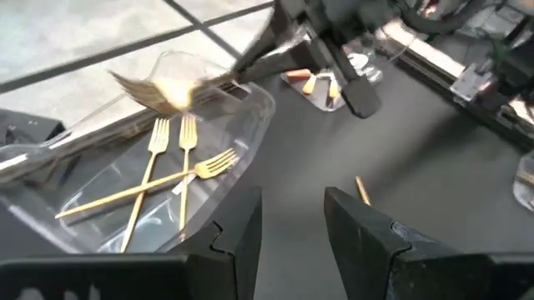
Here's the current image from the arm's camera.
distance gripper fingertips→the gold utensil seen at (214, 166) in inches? From the fingertips, the distance to the gold utensil seen at (214, 166) comes to 11.3 inches.
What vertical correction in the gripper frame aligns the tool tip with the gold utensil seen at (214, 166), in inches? The up/down offset of the gold utensil seen at (214, 166) from the tool axis, in the tool frame, is 3.7 inches down.
